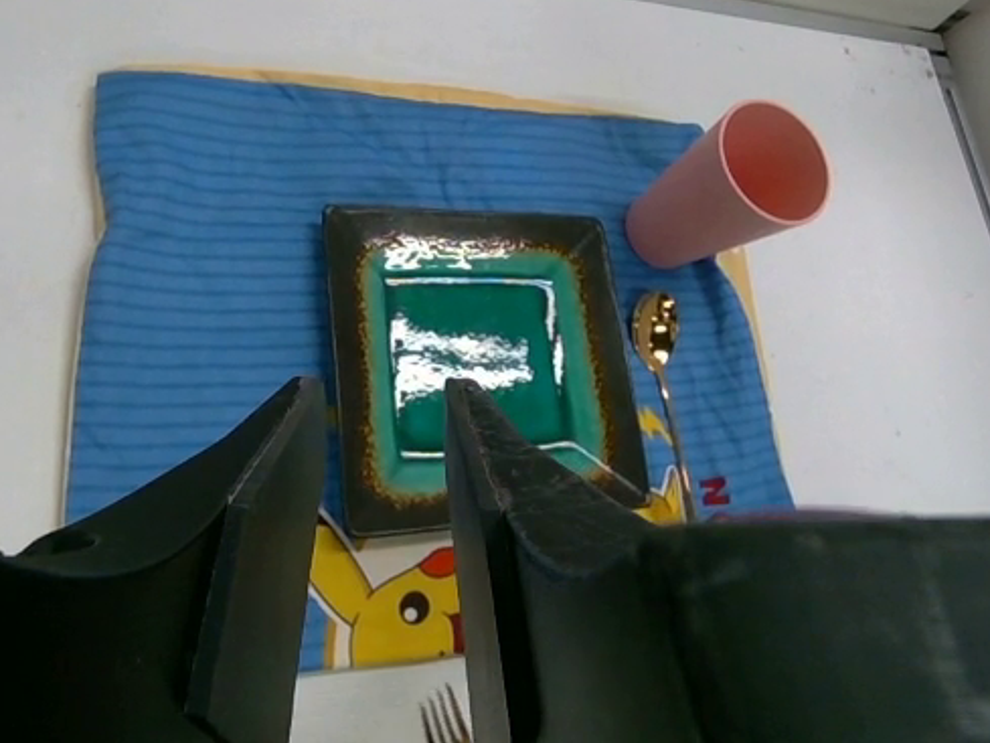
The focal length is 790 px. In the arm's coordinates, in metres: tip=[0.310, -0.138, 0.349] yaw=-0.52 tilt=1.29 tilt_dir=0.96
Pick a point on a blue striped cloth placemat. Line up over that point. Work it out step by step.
Blue striped cloth placemat: pixel (205, 256)
Spot straight below the gripper: (226, 548)
Gap right in the picture ≈ -0.029 m
Gap up in the picture ≈ 0.173 m
Picture right, in the arm's axes = (cos(yaw), sin(yaw)) = (cos(-0.52), sin(-0.52)) = (0.868, -0.497)
Picture up, in the arm's axes = (-sin(yaw), cos(yaw)) = (0.497, 0.868)
Move = gap right × picture right + gap up × picture up = -0.029 × (0.868, -0.497) + 0.173 × (0.497, 0.868) = (0.061, 0.165) m
Target = tip + move = (0.310, -0.138) + (0.061, 0.165) = (0.371, 0.027) m
Length of the move = √(0.061² + 0.165²) = 0.176 m
Lined up before the move (within 0.02 m)? 0.176 ≥ 0.02, so no
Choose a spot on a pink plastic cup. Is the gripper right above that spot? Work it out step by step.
Pink plastic cup: pixel (729, 185)
Spot straight below the gripper: (226, 548)
Gap right in the picture ≈ 0.272 m
Gap up in the picture ≈ 0.207 m
Picture right, in the arm's axes = (cos(yaw), sin(yaw)) = (cos(-0.52), sin(-0.52)) = (0.868, -0.497)
Picture up, in the arm's axes = (-sin(yaw), cos(yaw)) = (0.497, 0.868)
Move = gap right × picture right + gap up × picture up = 0.272 × (0.868, -0.497) + 0.207 × (0.497, 0.868) = (0.339, 0.044) m
Target = tip + move = (0.310, -0.138) + (0.339, 0.044) = (0.649, -0.094) m
Length of the move = √(0.339² + 0.044²) = 0.342 m
Lined up (within 0.02 m)? 0.342 ≥ 0.02, so no
